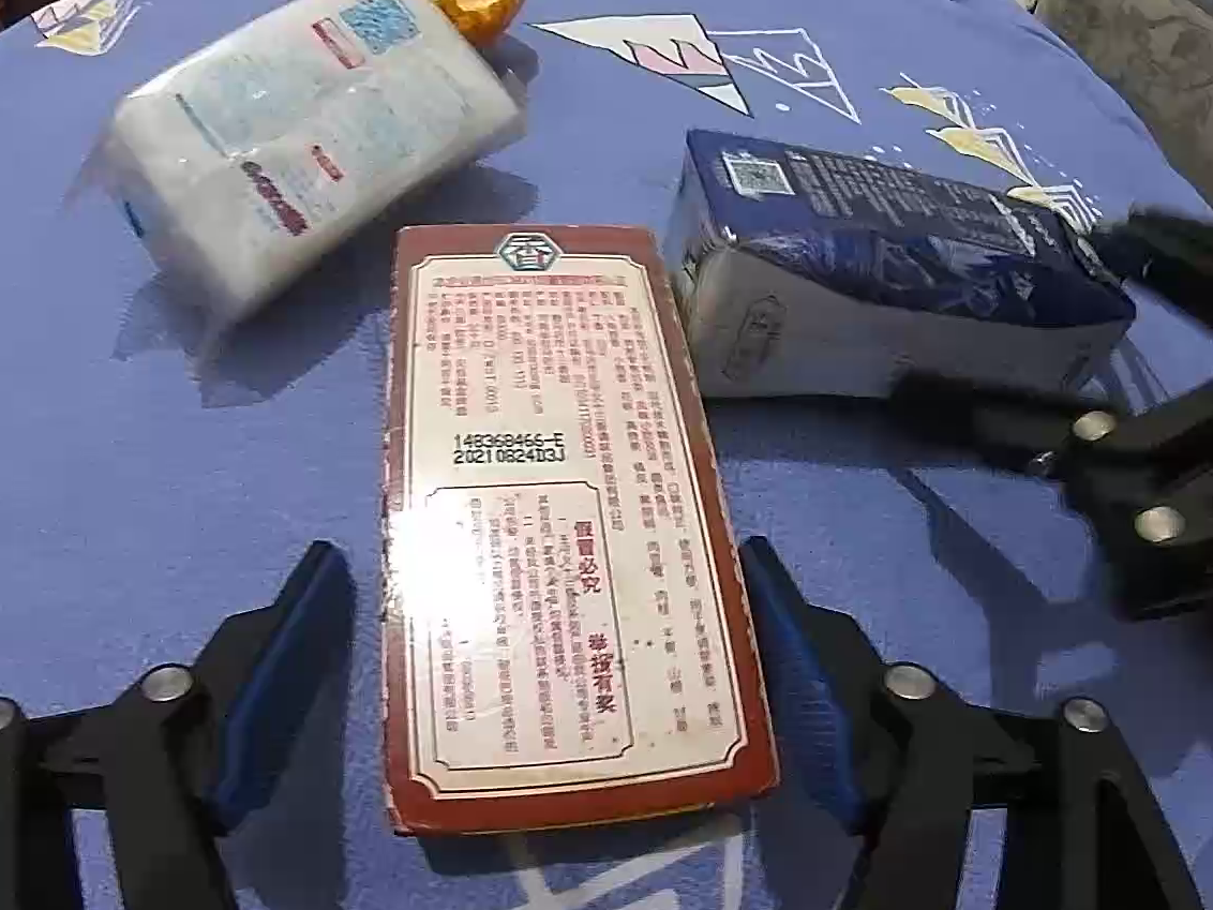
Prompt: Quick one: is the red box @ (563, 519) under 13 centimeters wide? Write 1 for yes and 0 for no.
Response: 1

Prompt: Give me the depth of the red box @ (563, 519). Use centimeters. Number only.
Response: 10.6

